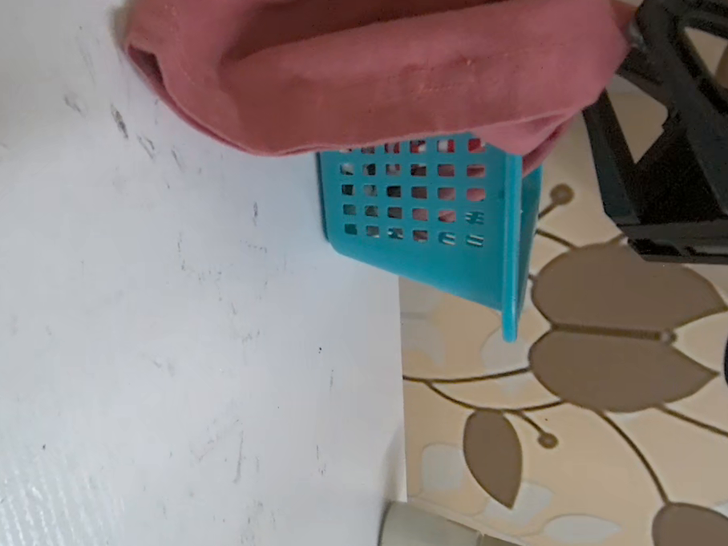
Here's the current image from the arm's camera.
Find the depth of the hanging red cloth seen at x=370, y=42. I need it in centimeters. Answer: about 20.5 centimeters
Has the surface at x=379, y=460 got more than 19 centimeters of space between it and the camera? Answer: yes
Quick one: depth of the surface at x=257, y=349 in centimeters? Answer: about 25.2 centimeters
If I drew a straight line from the hanging red cloth seen at x=370, y=42 to the surface at x=257, y=349, how long would it be in centimeters? Answer: about 13.4 centimeters
Distance, the surface at x=120, y=447 to the surface at x=364, y=538 in centimeters? Answer: about 31.7 centimeters
distance from camera to the surface at x=364, y=538 in centimeters? Answer: about 43.5 centimeters
